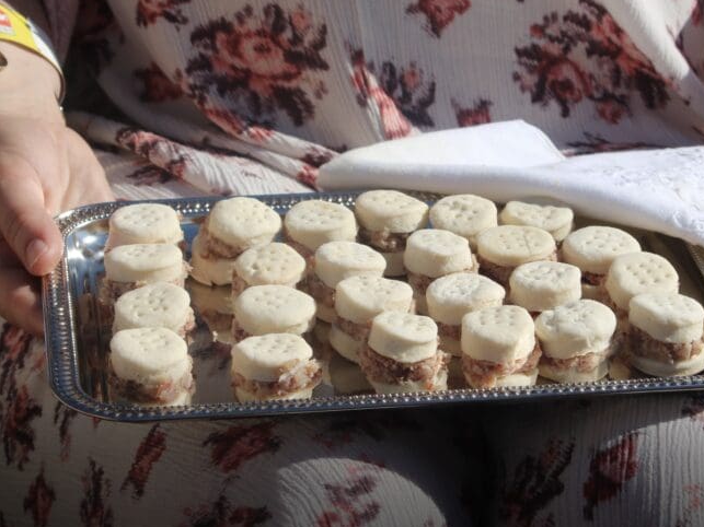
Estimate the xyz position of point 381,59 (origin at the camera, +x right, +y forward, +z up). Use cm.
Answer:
(3, 105, 19)

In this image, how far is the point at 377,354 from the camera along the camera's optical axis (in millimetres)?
792

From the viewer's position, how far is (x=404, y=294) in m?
0.84

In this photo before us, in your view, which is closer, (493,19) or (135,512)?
(135,512)

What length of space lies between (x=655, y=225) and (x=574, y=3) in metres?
0.25

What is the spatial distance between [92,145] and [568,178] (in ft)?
1.49

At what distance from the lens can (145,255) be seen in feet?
2.90

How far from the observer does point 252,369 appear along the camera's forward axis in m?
0.76

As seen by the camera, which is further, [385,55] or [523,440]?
[385,55]

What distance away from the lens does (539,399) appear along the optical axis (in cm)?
74

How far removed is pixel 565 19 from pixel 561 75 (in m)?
0.06

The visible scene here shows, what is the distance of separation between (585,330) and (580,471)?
0.10 meters

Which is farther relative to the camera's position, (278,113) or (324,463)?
(278,113)

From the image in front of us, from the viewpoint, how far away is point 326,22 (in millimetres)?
1018

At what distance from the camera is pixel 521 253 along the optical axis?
90 centimetres

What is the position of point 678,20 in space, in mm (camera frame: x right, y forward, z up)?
(317, 1098, 237)

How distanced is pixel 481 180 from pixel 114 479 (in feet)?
1.33

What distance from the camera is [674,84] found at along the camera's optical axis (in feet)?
3.54

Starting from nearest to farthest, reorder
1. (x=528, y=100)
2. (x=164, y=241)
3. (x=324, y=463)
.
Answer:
(x=324, y=463), (x=164, y=241), (x=528, y=100)

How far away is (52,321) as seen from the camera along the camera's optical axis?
0.81 metres

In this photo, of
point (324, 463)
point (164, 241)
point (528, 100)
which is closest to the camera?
point (324, 463)

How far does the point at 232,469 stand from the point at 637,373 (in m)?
0.30

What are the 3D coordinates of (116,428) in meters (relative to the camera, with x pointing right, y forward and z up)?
(-0.16, 0.77, -0.11)
